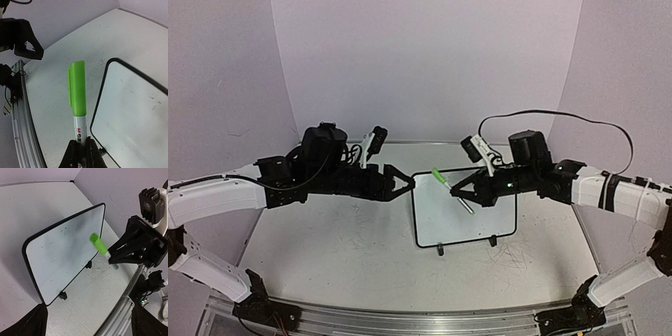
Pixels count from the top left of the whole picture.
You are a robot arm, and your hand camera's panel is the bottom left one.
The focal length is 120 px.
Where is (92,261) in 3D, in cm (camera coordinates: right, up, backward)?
(3.5, -4.1, -48.4)

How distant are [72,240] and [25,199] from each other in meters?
0.342

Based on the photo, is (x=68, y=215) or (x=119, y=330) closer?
(x=119, y=330)

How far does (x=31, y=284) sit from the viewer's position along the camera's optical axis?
31.6cm

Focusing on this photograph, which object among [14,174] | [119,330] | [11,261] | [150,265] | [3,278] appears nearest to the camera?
[150,265]

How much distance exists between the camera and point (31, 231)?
0.394m

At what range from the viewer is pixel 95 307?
391mm

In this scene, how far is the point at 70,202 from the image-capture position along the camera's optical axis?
0.594 metres

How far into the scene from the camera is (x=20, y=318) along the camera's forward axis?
0.832ft

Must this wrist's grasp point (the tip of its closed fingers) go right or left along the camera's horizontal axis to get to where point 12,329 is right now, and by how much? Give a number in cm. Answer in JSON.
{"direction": "left", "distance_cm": 4.9}

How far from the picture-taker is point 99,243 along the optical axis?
15.3cm

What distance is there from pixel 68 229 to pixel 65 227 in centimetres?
1.4

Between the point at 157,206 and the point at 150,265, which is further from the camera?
the point at 150,265

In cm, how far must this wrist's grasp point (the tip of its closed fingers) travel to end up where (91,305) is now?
32.5

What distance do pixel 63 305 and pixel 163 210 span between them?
0.349 m

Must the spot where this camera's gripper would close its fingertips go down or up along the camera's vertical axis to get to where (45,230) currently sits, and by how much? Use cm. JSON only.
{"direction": "up", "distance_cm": 8.5}

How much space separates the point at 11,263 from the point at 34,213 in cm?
23.3

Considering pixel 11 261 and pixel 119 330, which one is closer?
pixel 11 261

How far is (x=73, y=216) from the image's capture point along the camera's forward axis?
24.6 centimetres

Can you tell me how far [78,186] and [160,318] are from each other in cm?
101.3

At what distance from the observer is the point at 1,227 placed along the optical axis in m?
0.333

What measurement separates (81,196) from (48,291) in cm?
60.6

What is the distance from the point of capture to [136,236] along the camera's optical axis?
19.7 centimetres

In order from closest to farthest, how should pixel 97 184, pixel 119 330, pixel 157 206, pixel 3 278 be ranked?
pixel 157 206, pixel 3 278, pixel 119 330, pixel 97 184

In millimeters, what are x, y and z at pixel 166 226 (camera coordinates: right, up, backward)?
(140, 43, -165)

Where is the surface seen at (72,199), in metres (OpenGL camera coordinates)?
(-0.064, 0.293, -0.620)

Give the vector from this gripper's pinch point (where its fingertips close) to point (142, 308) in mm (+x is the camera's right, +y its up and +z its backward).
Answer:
(38, 6, 18)
